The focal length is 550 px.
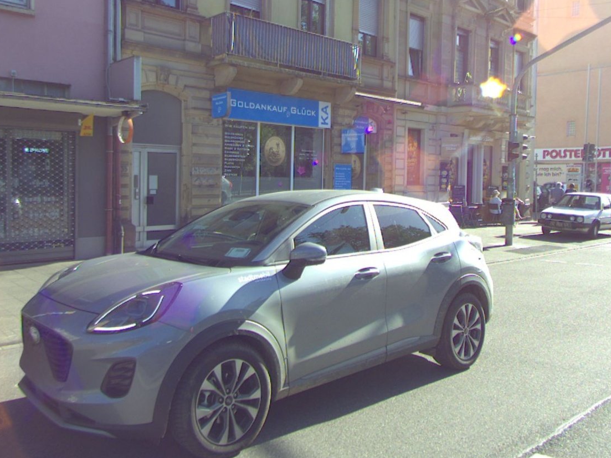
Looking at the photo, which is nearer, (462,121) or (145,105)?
(145,105)

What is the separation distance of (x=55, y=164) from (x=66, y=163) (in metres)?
0.22

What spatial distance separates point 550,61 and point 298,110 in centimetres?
4384

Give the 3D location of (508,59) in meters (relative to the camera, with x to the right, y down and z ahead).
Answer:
(7.95, -6.47, 22.19)

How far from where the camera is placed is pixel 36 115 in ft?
31.2

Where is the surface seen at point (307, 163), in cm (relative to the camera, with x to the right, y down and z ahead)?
(3, -230, 2002)

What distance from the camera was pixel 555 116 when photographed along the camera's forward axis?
166 ft

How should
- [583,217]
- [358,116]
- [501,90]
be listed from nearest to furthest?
[358,116]
[583,217]
[501,90]

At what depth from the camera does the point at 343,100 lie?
15.8m

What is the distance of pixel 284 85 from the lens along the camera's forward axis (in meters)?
14.1

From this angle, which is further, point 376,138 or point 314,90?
point 376,138

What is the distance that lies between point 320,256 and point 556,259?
392 inches

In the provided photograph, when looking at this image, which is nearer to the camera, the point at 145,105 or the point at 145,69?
the point at 145,105

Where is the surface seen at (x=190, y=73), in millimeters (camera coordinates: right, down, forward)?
(-2616, -3399, 12157)

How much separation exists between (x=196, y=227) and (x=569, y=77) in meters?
52.4

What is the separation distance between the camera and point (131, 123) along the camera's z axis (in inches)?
388

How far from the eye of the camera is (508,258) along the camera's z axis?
1300cm

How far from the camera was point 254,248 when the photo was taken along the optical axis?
3.77m

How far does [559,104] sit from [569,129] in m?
2.35

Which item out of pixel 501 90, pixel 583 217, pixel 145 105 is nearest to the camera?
pixel 145 105

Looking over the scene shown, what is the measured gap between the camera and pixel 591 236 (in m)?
18.4

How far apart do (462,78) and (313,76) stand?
28.2 ft

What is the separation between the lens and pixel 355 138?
1575cm
